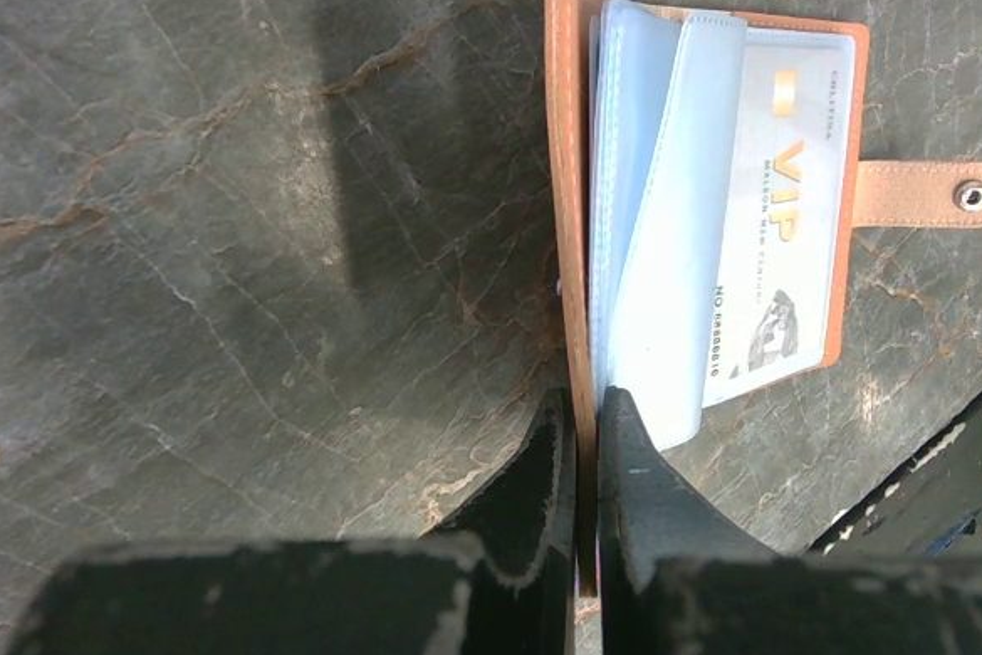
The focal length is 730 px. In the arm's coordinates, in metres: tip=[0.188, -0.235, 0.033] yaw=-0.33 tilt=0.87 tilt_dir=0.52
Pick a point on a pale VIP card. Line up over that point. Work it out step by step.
Pale VIP card: at (793, 118)
Spot straight below the gripper: (518, 370)
Gap right in the image ≈ 0.079 m
Gap up in the image ≈ 0.057 m
Image right, in the arm's axes = (cos(yaw), sin(yaw)) = (cos(-0.33), sin(-0.33)) = (0.946, -0.324)
Image up, in the arm's axes = (-sin(yaw), cos(yaw)) = (0.324, 0.946)
Move = gap right × image right + gap up × image up = 0.079 × (0.946, -0.324) + 0.057 × (0.324, 0.946) = (0.093, 0.028) m
Target = tip + move = (0.188, -0.235) + (0.093, 0.028) = (0.281, -0.207) m
Length of the move = √(0.093² + 0.028²) = 0.097 m
Lined up to begin with (within 0.02 m)? 0.097 ≥ 0.02, so no
